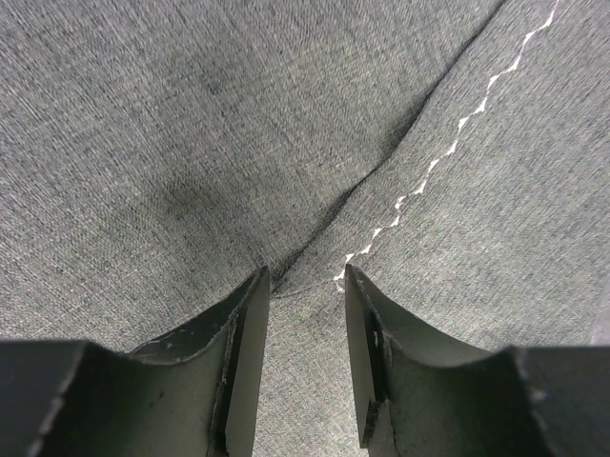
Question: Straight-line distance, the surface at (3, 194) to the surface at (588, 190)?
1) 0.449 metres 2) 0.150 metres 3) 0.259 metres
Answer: 3)

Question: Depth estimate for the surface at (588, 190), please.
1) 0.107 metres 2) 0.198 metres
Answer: 2)

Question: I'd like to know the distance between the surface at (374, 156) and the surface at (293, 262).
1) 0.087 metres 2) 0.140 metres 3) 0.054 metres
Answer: 3)

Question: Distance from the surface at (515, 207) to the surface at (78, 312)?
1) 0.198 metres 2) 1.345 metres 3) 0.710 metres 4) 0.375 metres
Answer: 1)

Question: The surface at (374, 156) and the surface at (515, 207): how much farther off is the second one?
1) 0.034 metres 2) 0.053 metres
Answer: 1)

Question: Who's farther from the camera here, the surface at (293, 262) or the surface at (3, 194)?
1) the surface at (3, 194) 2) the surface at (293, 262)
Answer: 2)

